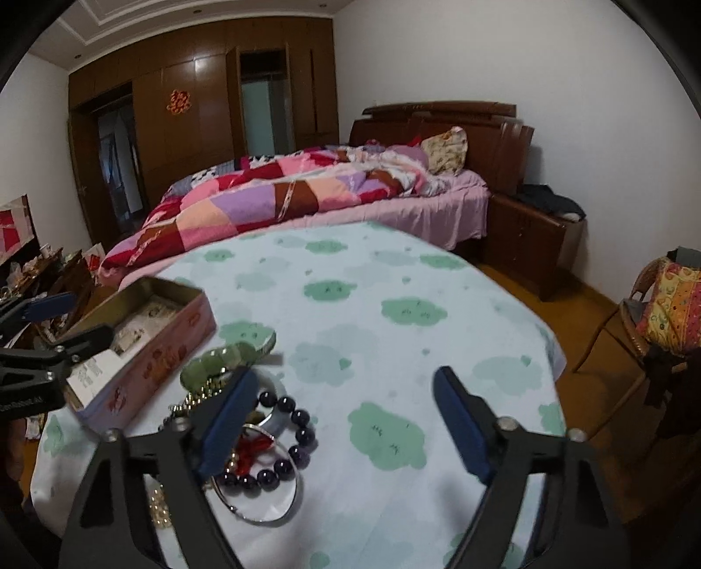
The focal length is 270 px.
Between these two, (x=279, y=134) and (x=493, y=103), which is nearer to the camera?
(x=493, y=103)

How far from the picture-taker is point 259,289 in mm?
352

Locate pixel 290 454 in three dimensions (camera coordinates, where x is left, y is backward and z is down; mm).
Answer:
(36, -162, 108)

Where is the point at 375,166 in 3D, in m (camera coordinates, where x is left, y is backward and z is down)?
(-0.186, -1.371, -0.739)

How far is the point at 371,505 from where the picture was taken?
0.427ft

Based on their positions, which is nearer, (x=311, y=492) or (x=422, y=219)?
(x=311, y=492)

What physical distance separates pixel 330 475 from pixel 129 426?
194mm

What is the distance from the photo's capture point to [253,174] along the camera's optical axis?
3.858ft

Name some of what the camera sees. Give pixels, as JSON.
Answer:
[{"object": "dark bead bracelet", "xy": [288, 442]}, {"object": "thin metal bangle", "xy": [280, 512]}]

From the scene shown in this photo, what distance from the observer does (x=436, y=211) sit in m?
1.228

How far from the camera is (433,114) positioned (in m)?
1.702

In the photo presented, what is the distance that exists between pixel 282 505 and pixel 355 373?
0.129 metres

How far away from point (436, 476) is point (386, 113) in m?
2.844

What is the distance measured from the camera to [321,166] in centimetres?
132.9

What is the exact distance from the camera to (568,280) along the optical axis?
129.9 centimetres

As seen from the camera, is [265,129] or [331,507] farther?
[265,129]

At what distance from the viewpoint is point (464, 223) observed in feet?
4.428

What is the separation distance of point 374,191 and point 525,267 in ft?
3.101
